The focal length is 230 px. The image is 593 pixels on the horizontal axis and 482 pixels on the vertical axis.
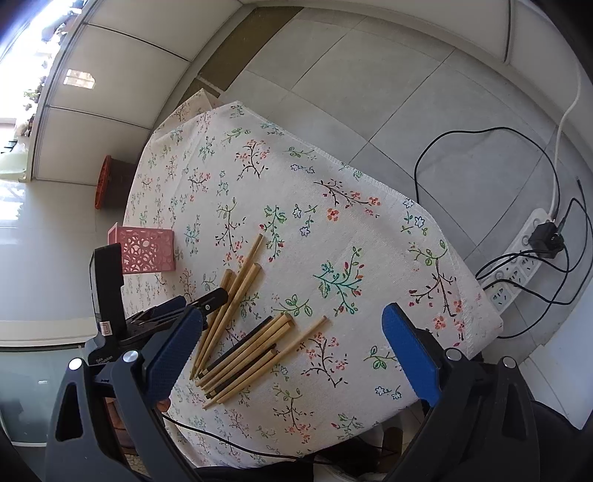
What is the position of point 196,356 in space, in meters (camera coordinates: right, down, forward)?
(-0.147, 0.171, 0.298)

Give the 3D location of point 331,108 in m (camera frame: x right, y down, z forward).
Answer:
(0.093, -0.329, 0.474)

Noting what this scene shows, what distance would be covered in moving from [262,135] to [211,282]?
19.2 cm

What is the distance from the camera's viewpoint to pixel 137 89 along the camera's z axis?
69.9 centimetres

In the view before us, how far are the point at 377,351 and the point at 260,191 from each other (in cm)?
18.6

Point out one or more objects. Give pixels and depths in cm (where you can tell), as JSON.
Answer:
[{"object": "woven tablecloth", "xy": [352, 230], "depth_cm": 17.6}, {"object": "chopsticks", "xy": [249, 338], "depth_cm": 23.6}, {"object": "white power strip", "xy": [519, 260]}]

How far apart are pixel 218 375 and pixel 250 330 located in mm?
106

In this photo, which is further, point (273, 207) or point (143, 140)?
point (143, 140)

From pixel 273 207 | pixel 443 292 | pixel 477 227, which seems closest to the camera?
pixel 443 292

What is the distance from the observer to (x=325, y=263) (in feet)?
0.620

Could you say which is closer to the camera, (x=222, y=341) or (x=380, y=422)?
(x=380, y=422)

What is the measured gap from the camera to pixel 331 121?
475mm

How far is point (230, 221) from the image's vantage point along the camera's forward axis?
256mm

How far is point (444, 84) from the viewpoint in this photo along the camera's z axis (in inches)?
12.48

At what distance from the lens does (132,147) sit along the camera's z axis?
91.9cm

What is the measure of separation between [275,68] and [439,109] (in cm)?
52.1

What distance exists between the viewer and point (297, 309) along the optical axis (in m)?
0.204

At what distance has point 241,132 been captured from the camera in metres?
0.259
